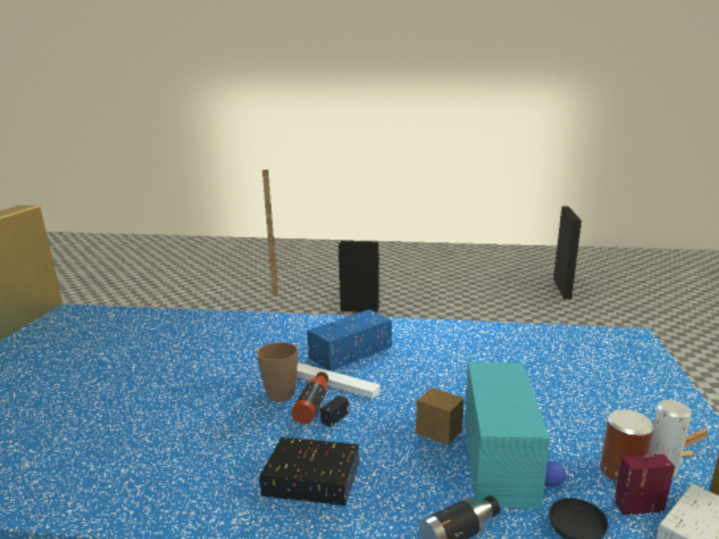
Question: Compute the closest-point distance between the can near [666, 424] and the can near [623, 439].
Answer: 0.8 cm

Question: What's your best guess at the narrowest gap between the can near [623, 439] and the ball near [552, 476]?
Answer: 7.8 cm

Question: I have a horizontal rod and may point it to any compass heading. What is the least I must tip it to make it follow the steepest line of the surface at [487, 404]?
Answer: 0 degrees

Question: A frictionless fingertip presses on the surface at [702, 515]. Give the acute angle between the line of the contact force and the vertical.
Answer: 0 degrees

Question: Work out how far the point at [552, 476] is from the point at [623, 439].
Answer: 13.3 cm

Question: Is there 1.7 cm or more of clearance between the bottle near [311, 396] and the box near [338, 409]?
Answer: nope

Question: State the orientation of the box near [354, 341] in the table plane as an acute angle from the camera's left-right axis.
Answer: 39 degrees

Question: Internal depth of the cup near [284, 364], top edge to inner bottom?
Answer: 10.4 cm

